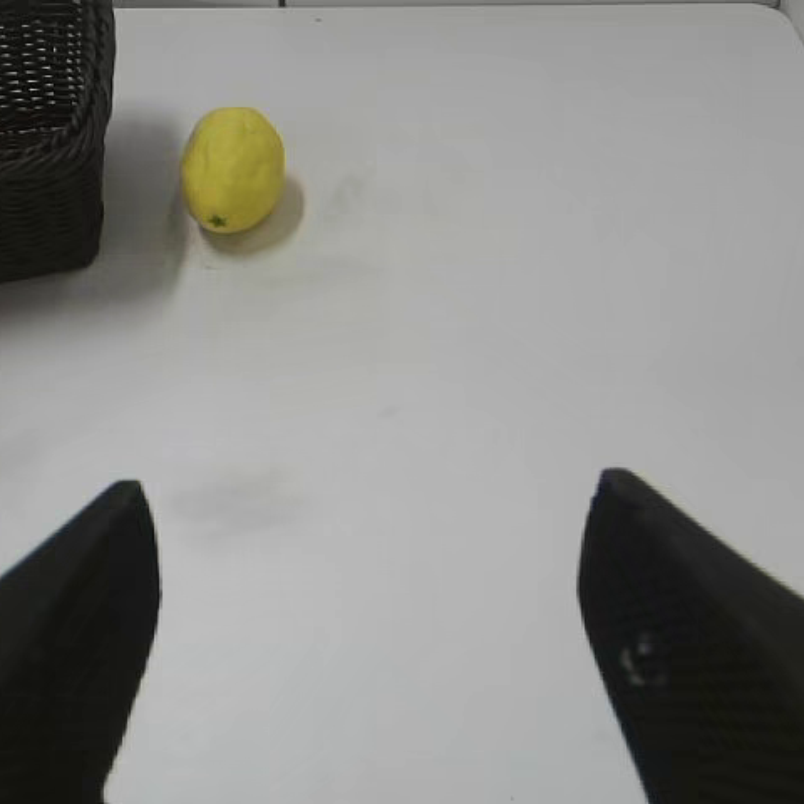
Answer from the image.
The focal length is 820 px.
The axial distance from the jaws to the basket at column 5, row 210 is 32.6 centimeters.
I need to move sideways to line up with the basket at column 5, row 210, and the move is 18.2 centimeters left.
